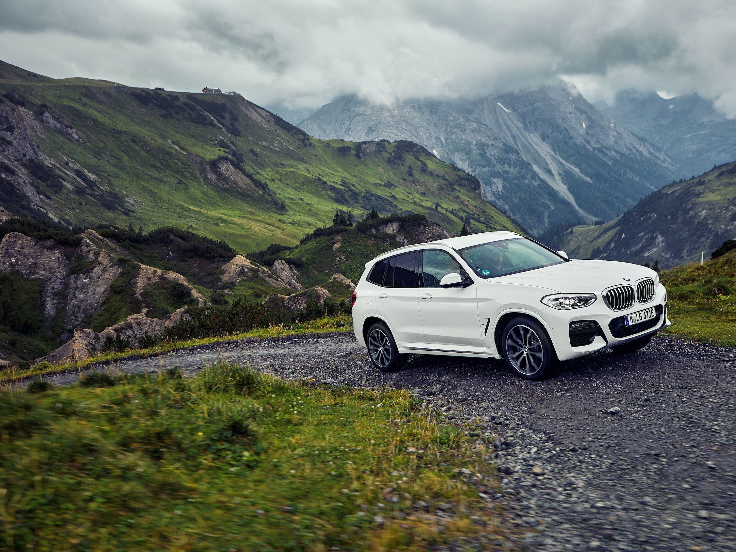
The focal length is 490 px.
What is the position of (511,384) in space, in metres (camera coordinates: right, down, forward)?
(2.32, 1.76, 7.78)

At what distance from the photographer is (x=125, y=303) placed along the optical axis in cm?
4841

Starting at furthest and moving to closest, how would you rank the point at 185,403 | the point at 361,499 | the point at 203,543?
the point at 185,403, the point at 361,499, the point at 203,543

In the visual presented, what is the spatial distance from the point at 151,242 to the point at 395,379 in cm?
7716

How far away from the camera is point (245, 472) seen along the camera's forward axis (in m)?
4.50

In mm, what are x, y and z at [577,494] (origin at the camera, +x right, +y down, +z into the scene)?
(1891, 1972, 4300)

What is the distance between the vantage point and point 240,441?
5278mm

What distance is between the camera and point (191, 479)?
4.20 metres

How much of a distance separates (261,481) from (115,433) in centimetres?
153

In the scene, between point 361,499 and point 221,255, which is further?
point 221,255

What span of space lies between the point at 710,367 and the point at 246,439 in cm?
721

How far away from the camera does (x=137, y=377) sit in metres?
7.83

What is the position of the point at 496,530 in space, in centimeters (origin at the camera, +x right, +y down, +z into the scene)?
(98, 194, 367)

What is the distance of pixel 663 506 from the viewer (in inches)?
154

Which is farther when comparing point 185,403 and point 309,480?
point 185,403

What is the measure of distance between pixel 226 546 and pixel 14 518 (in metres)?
1.34

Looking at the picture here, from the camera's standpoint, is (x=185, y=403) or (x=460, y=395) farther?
(x=460, y=395)

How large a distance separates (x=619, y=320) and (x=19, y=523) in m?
7.31

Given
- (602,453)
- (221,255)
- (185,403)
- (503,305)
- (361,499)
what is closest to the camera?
(361,499)

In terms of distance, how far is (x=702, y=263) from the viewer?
17983mm

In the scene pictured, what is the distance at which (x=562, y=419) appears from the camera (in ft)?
20.3

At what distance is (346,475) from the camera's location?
4.64 m

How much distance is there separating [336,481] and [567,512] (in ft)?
6.59
